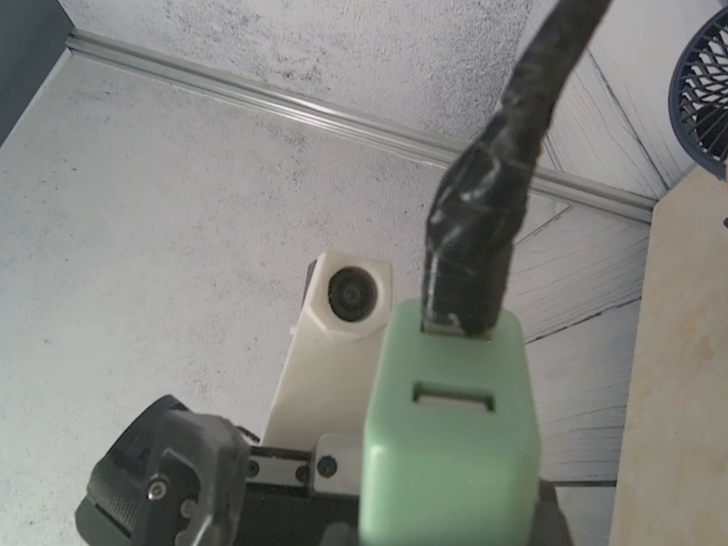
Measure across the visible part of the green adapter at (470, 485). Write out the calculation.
True size ≈ 2.4 cm
Edges: (362, 479), (537, 490)
Size in pixels = sqrt((537 - 362)^2 + (490 - 479)^2) = 175 px
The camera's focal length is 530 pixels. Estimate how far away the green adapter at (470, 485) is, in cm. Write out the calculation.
Distance = focal length * true size / size in pixels = 530 * 2.4 / 175 = 7.3 cm
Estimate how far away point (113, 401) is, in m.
0.651
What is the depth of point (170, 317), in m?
0.692
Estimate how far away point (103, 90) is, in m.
0.812
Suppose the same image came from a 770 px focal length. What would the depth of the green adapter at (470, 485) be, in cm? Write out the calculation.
Distance = focal length * true size / size in pixels = 770 * 2.4 / 175 = 10.6 cm
